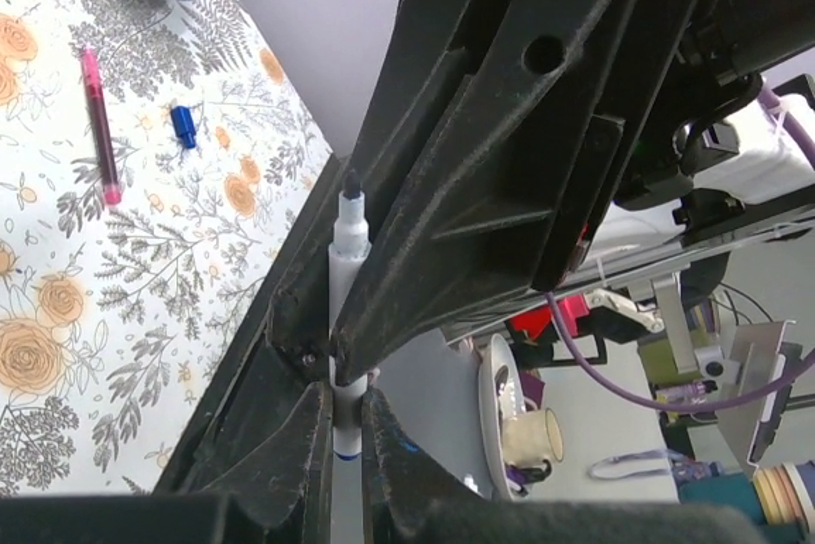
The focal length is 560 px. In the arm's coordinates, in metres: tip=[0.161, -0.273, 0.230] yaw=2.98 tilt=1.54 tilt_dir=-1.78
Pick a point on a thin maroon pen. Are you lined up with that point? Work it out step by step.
Thin maroon pen: at (88, 61)
Spot straight below the gripper: (346, 395)
Error right in the picture ≈ -0.047 m
Error up in the picture ≈ 0.301 m
Picture right, in the arm's axes = (cos(yaw), sin(yaw)) = (cos(2.98), sin(2.98)) = (-0.987, 0.161)
Picture up, in the arm's axes = (-sin(yaw), cos(yaw)) = (-0.161, -0.987)
Move = error right × picture right + error up × picture up = -0.047 × (-0.987, 0.161) + 0.301 × (-0.161, -0.987) = (-0.002, -0.305) m
Goal = tip + move = (0.161, -0.273) + (-0.002, -0.305) = (0.159, -0.578) m
Length of the move = √((-0.002)² + (-0.305)²) = 0.305 m
Lined up (within 0.02 m)? 0.305 ≥ 0.02, so no
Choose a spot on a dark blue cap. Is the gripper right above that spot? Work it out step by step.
Dark blue cap: at (182, 119)
Spot straight below the gripper: (346, 395)
Error right in the picture ≈ 0.031 m, ignoring height (the point only appears left of the landing spot because of the viewpoint)
Error up in the picture ≈ 0.327 m
Picture right, in the arm's axes = (cos(yaw), sin(yaw)) = (cos(2.98), sin(2.98)) = (-0.987, 0.161)
Picture up, in the arm's axes = (-sin(yaw), cos(yaw)) = (-0.161, -0.987)
Move = error right × picture right + error up × picture up = 0.031 × (-0.987, 0.161) + 0.327 × (-0.161, -0.987) = (-0.083, -0.318) m
Goal = tip + move = (0.161, -0.273) + (-0.083, -0.318) = (0.078, -0.591) m
Length of the move = √((-0.083)² + (-0.318)²) = 0.329 m
Lined up (within 0.02 m)? 0.329 ≥ 0.02, so no
